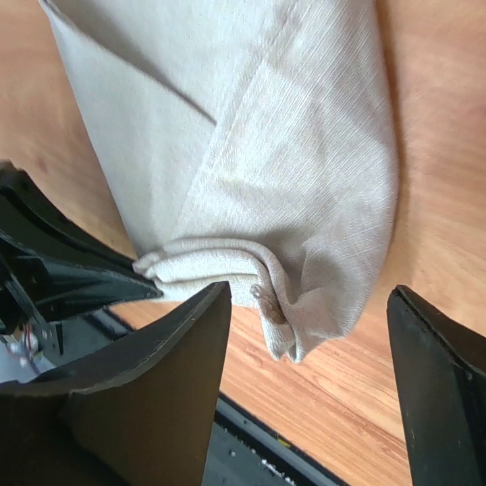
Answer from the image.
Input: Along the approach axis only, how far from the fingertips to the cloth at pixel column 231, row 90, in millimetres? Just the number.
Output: 132
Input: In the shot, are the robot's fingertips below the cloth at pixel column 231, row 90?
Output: yes
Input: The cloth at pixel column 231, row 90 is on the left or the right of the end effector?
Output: left
